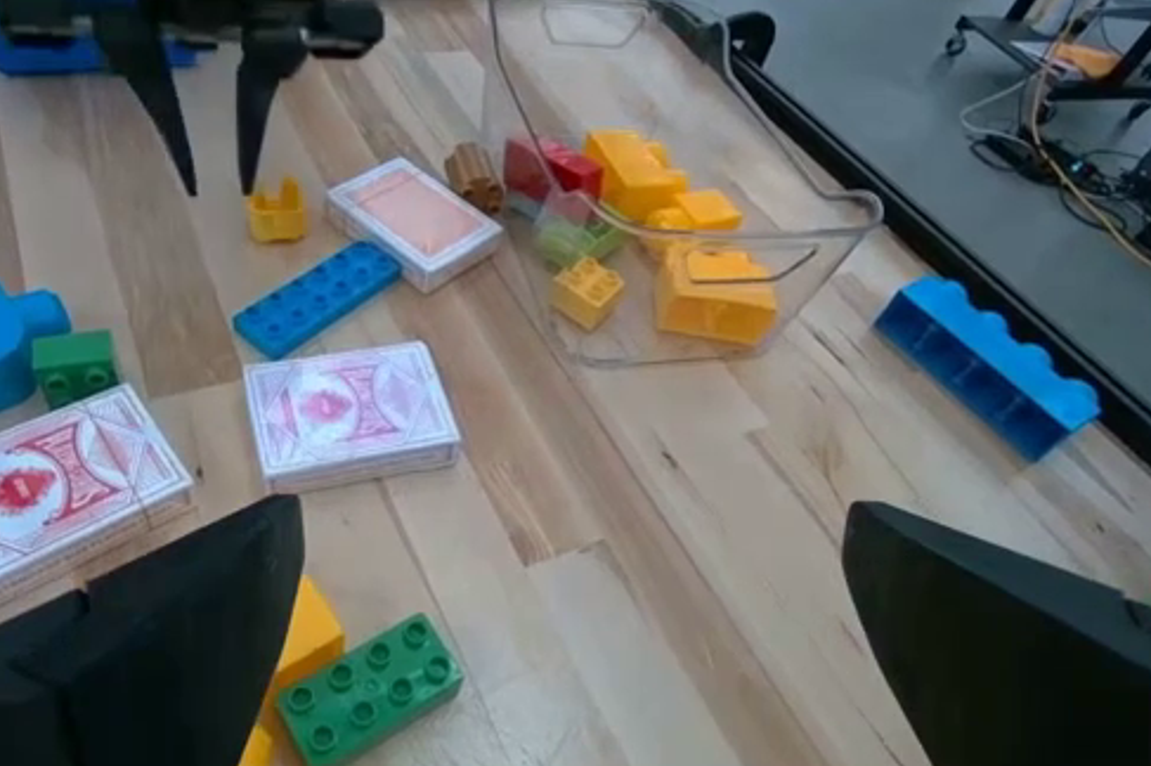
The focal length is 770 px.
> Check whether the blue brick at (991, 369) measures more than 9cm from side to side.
No.
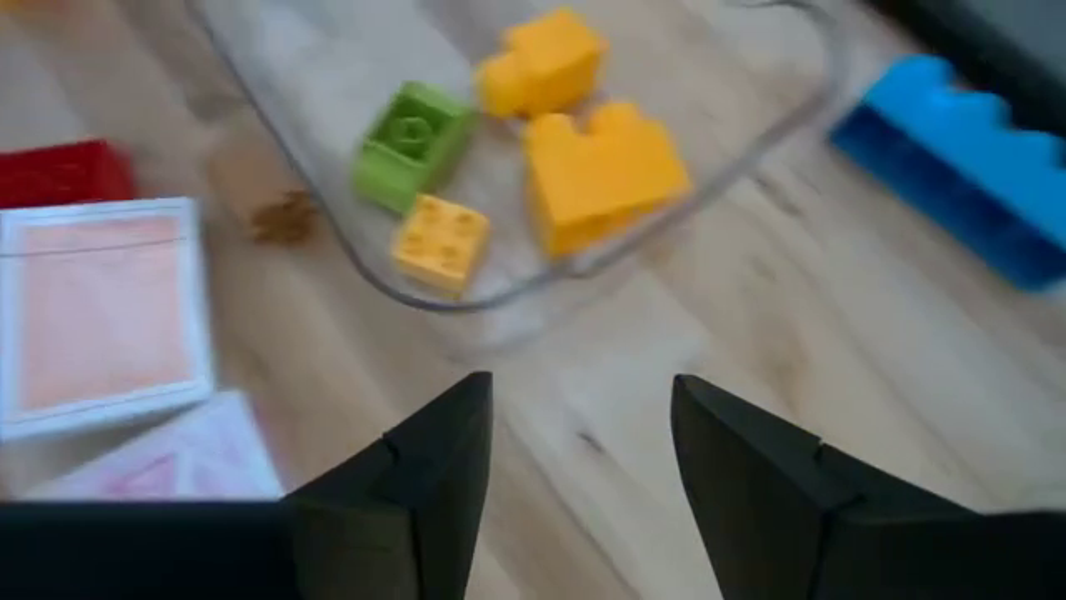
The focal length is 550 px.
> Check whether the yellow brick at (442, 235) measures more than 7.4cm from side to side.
No.
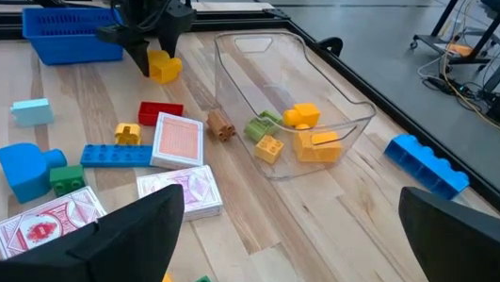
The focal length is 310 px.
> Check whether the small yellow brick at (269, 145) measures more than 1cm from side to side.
Yes.
